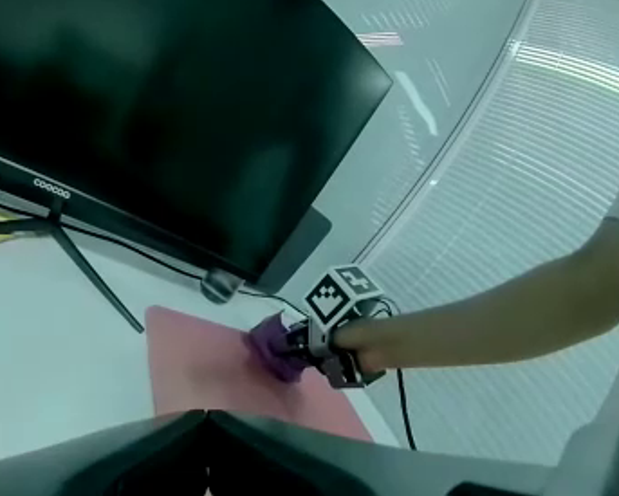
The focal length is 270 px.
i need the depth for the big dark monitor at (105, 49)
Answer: 18.5 cm.
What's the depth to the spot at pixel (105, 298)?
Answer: 28.1 cm.
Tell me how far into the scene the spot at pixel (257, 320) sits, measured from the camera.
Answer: 56.4 cm.
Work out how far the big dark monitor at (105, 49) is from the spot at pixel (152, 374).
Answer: 35.3 cm.
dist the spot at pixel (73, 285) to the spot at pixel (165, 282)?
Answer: 17.6 cm.
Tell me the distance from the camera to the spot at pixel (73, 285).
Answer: 25.2 cm.
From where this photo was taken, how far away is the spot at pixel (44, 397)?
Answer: 13.1 cm.
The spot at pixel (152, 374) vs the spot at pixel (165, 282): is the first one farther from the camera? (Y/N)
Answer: N.
